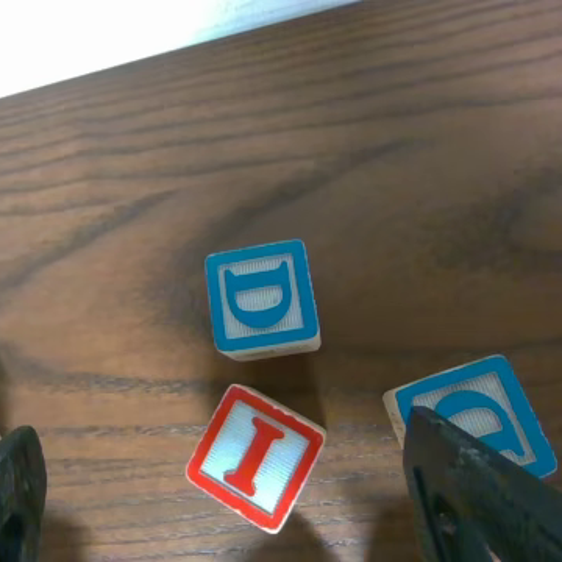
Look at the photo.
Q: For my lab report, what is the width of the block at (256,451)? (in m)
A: It's about 0.030 metres across.
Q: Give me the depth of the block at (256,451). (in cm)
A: I'd say 13.8 centimetres.
